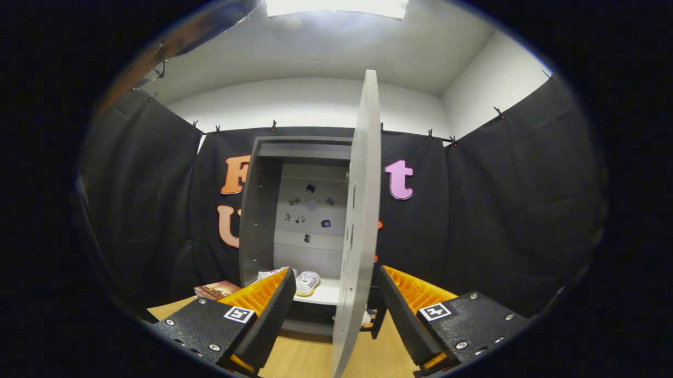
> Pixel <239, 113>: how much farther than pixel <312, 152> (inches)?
35.5 inches.
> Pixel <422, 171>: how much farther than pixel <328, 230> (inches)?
5.8 inches.
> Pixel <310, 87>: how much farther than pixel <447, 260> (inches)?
30.7 inches.
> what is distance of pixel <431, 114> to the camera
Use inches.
56.8 inches.
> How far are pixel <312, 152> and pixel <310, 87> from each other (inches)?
56.4 inches.
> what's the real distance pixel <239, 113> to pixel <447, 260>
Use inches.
85.6 inches.
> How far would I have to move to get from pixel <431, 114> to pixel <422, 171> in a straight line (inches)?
40.3 inches.
